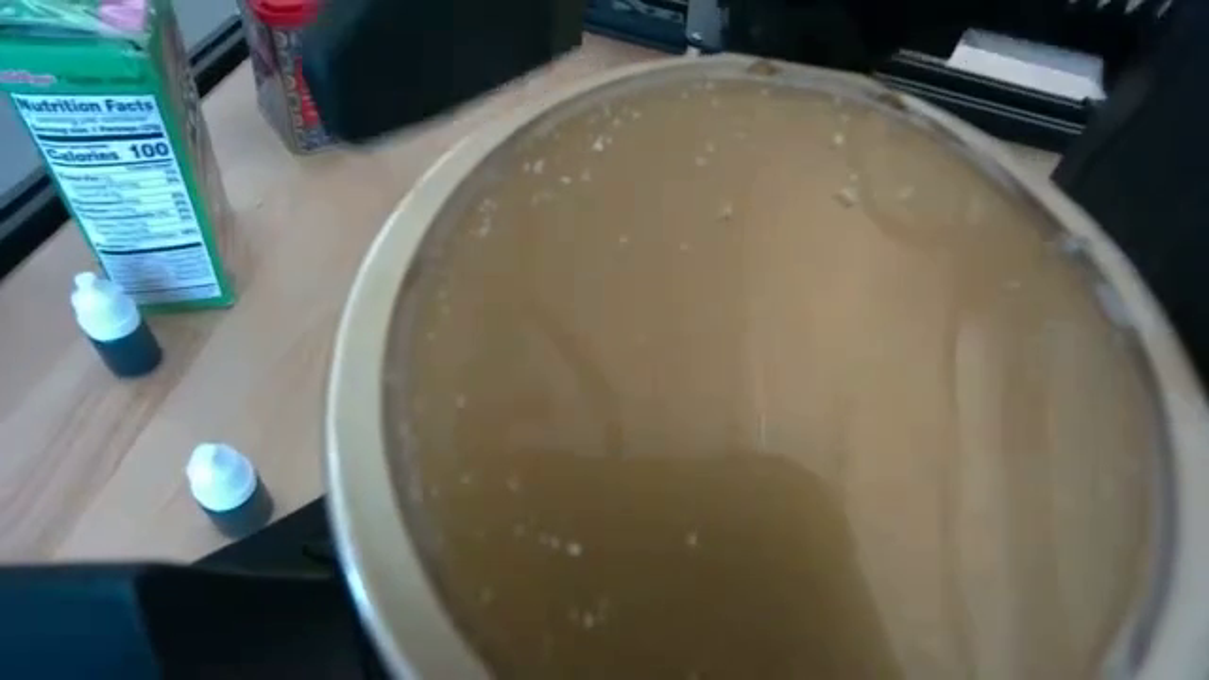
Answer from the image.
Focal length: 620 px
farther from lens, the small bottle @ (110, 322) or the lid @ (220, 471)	the small bottle
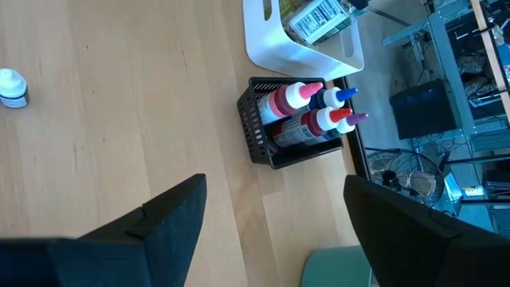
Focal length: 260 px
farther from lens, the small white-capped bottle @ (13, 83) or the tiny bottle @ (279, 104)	the tiny bottle
